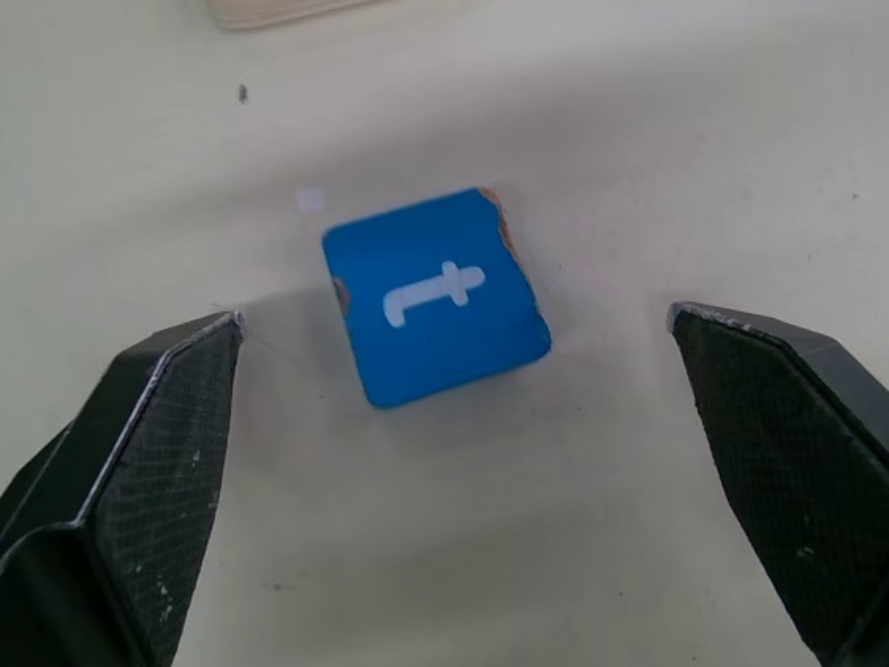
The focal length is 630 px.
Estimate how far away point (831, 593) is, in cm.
6.6
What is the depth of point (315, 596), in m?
0.09
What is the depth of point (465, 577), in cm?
9.6
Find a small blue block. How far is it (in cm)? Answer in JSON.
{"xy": [440, 312], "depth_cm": 10.1}
